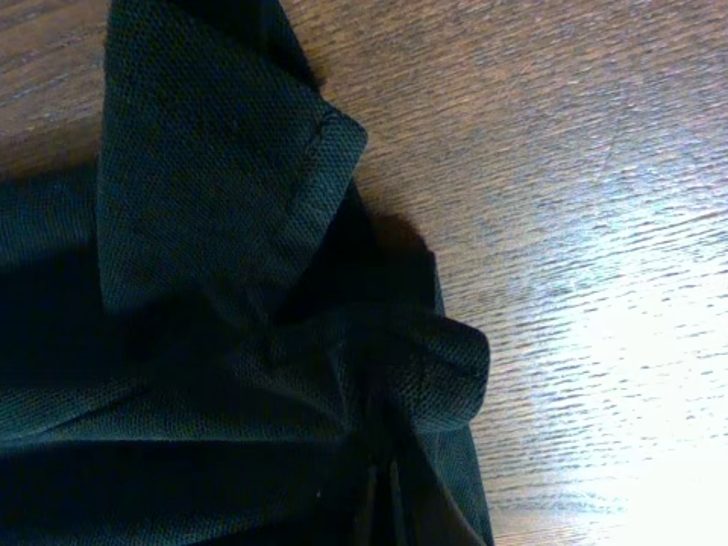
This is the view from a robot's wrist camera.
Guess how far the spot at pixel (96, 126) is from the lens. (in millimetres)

114 mm

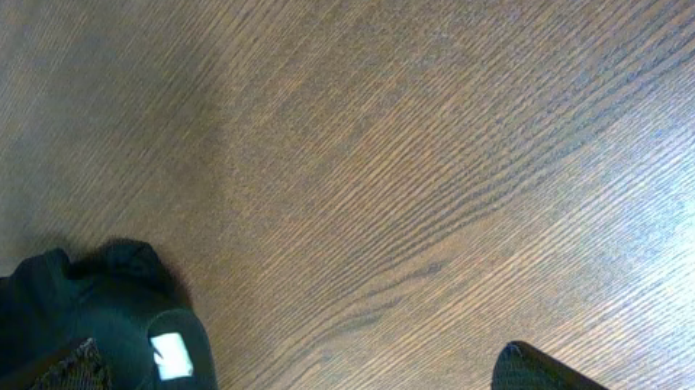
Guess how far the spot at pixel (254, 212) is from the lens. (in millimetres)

298 mm

